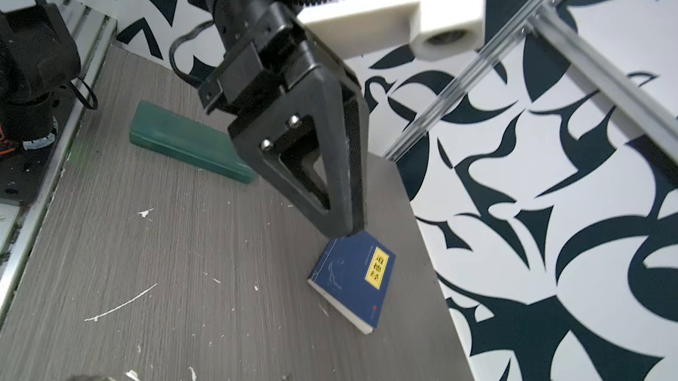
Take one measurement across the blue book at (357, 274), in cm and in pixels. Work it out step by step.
Real size ≈ 13.1 cm
Endpoints: (325, 248), (384, 297)
Size in pixels = √((384 - 325)² + (297 - 248)²) = 77 px
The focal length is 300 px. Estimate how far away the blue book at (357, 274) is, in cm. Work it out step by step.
Depth = focal length · real size / size in pixels = 300 · 13.1 / 77 = 51.0 cm
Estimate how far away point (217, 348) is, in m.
0.37
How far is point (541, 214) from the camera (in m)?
0.56
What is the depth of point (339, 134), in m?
0.16
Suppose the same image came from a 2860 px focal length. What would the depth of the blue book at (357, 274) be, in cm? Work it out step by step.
Depth = focal length · real size / size in pixels = 2860 · 13.1 / 77 = 486.6 cm
